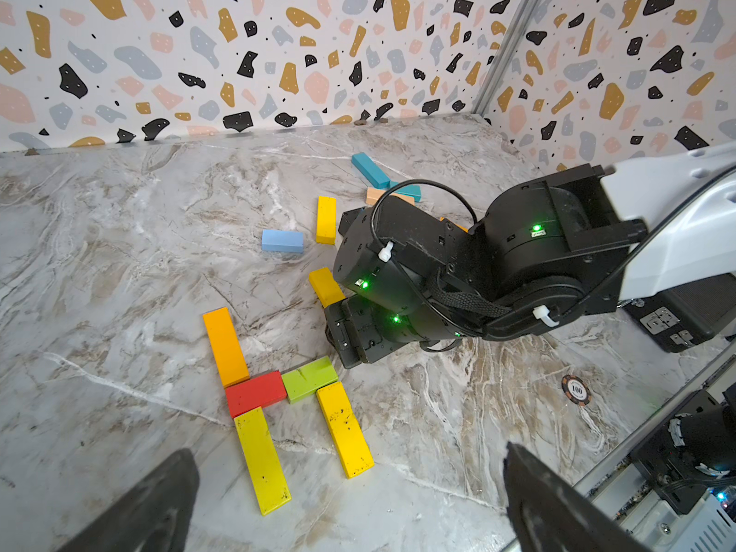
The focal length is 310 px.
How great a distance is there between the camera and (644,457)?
39.8 centimetres

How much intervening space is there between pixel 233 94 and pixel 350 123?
26.1cm

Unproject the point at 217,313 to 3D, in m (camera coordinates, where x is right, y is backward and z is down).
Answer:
(-0.185, -0.365, 0.043)

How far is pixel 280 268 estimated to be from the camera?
0.439 metres

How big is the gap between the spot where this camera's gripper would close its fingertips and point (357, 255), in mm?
137

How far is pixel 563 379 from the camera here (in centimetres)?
44.7

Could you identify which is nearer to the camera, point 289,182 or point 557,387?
point 557,387

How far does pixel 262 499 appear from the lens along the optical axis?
276mm

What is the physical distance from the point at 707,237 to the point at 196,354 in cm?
42.1

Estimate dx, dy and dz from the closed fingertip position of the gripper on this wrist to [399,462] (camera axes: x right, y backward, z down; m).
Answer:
(0.039, -0.242, 0.137)

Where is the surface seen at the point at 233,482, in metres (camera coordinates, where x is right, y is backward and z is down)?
(-0.132, -0.287, 0.188)

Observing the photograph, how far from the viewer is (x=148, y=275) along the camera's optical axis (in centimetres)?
38.4

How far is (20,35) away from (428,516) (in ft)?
2.442

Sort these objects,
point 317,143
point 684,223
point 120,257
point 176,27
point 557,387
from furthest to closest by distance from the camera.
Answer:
point 317,143 → point 176,27 → point 557,387 → point 120,257 → point 684,223

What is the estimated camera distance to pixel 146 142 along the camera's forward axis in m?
0.528

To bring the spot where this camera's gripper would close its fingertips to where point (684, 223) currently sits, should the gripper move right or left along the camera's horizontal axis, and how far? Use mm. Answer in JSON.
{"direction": "right", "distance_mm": 161}

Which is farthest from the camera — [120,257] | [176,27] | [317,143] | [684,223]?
[317,143]

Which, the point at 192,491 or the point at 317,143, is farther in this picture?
the point at 317,143

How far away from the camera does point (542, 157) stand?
0.827m

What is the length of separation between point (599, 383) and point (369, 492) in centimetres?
36.3

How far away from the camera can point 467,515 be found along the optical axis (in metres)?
0.322

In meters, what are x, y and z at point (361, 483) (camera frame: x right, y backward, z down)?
(-0.008, -0.315, 0.202)

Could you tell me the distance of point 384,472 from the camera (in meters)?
0.326

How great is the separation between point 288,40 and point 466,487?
2.280ft

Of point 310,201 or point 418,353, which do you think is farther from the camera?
point 310,201

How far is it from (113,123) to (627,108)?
971 millimetres

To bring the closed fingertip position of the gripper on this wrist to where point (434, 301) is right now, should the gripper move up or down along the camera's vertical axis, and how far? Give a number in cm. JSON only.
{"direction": "up", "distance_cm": 3.7}
